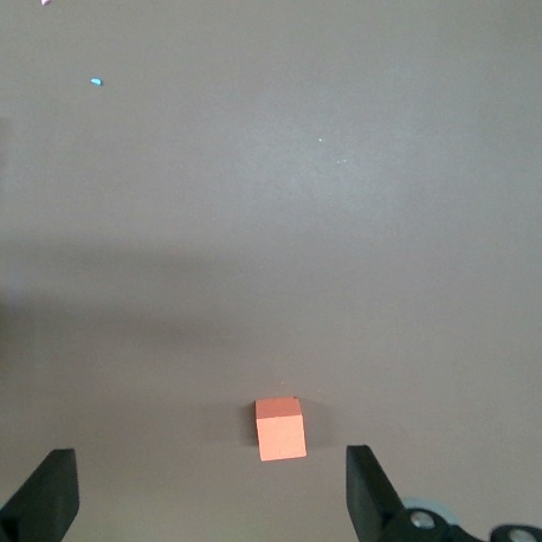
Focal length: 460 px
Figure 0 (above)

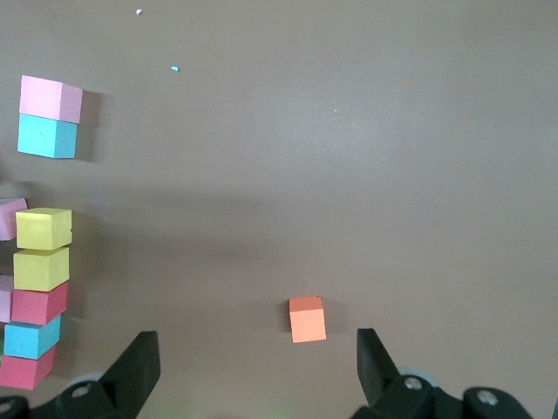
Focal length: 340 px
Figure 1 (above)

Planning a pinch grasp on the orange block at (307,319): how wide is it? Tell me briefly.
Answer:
The true width of the orange block at (307,319) is 2.4 inches.
